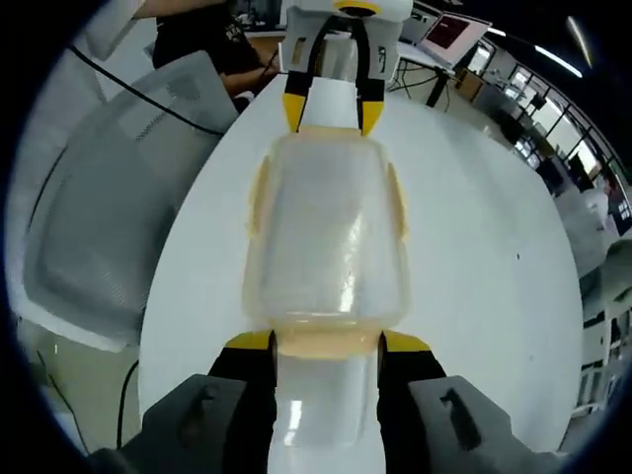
- depth of the surface at (x=362, y=120)
(in cm) Format: JSON
- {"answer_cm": 17.2}
- depth of the surface at (x=413, y=276)
(in cm) Format: JSON
- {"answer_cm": 23.7}
- depth of the surface at (x=462, y=86)
(in cm) Format: JSON
- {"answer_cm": 280.2}
- depth of the surface at (x=475, y=272)
(in cm) Format: JSON
- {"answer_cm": 25.3}
